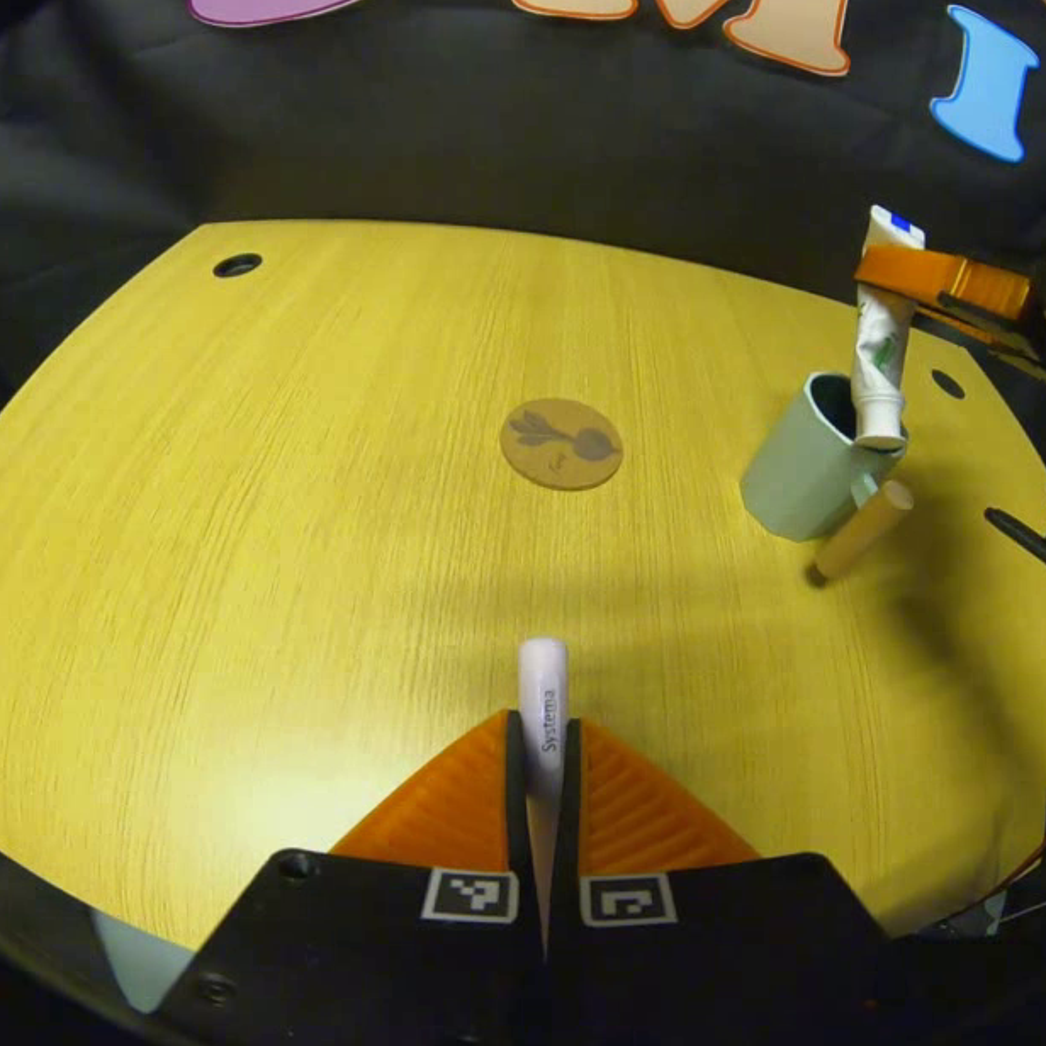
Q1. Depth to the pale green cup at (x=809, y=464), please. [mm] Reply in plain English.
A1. The pale green cup at (x=809, y=464) is at a depth of 279mm.

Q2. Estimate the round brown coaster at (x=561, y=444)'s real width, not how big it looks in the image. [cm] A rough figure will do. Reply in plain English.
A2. The real width of the round brown coaster at (x=561, y=444) is roughly 8cm.

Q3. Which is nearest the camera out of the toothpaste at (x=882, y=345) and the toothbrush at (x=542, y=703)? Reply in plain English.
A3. Of the toothpaste at (x=882, y=345) and the toothbrush at (x=542, y=703), nearest the camera position is the toothbrush.

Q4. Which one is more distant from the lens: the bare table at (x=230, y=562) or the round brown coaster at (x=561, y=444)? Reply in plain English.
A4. Comparing how far the bare table at (x=230, y=562) and the round brown coaster at (x=561, y=444) are from the camera, the farther is the round brown coaster.

